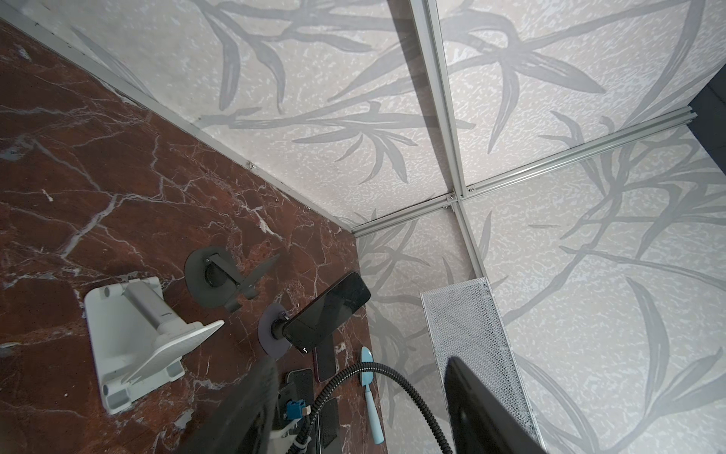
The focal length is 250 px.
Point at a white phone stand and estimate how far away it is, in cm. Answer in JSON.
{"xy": [142, 339], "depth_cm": 26.8}
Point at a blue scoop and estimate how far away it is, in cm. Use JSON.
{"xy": [374, 421], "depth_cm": 63.0}
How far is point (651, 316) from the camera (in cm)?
58.4
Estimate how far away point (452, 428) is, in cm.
8.7
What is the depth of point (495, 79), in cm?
47.5
